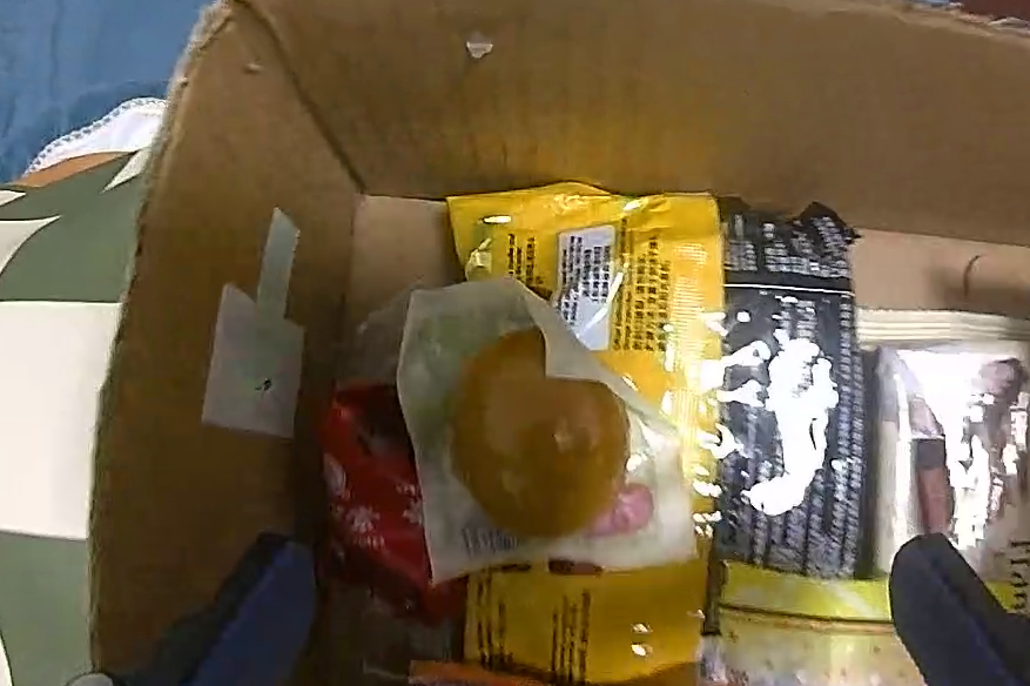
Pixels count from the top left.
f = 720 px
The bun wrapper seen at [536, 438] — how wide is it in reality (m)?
approx. 0.042m
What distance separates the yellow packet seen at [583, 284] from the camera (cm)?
approx. 16.5cm
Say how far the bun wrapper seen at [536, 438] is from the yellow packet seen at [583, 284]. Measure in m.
approx. 0.040m
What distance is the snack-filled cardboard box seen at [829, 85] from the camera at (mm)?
approx. 137mm
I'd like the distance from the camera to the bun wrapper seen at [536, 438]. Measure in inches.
approx. 5.6in
